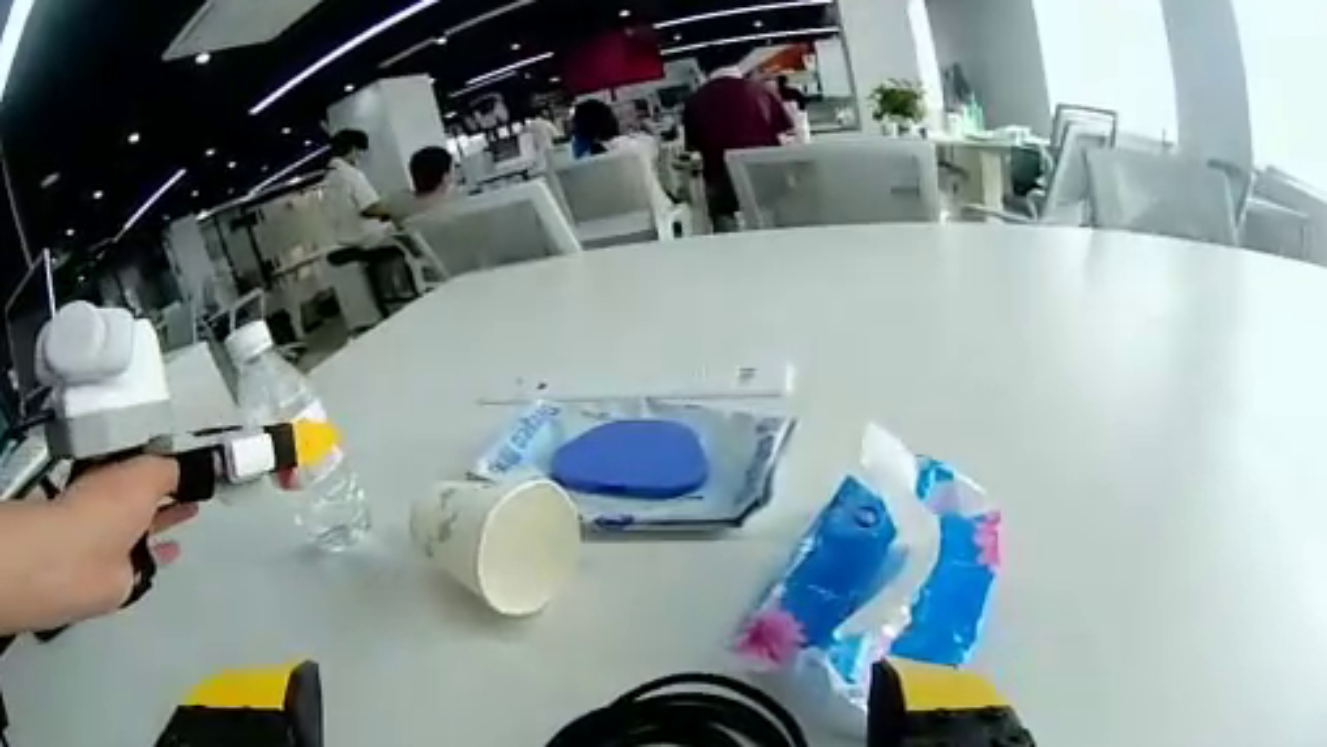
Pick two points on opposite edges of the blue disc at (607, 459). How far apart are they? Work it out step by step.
Physical size ≈ 11.0 cm
Opposite edges: (552, 459), (709, 459)
Size in the image = 709 - 552 = 157 px
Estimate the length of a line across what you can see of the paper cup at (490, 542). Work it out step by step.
Physical size ≈ 6.9 cm
Opposite edges: (462, 582), (538, 476)
Size in the image = sqrt((538 - 462)^2 + (582 - 476)^2) = 130 px
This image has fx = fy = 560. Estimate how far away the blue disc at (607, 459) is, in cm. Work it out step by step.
Distance = focal length * physical size / size in the image = 560 * 11.0 / 157 = 39.2 cm
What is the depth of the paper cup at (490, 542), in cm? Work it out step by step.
Distance = focal length * physical size / size in the image = 560 * 6.9 / 130 = 29.7 cm
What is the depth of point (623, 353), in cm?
58.0
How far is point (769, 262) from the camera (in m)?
0.747
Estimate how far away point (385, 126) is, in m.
4.692
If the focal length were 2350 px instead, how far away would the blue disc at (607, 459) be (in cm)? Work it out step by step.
Distance = focal length * physical size / size in the image = 2350 * 11.0 / 157 = 164.6 cm
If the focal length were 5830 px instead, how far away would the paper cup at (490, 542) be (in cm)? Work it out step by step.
Distance = focal length * physical size / size in the image = 5830 * 6.9 / 130 = 309.4 cm
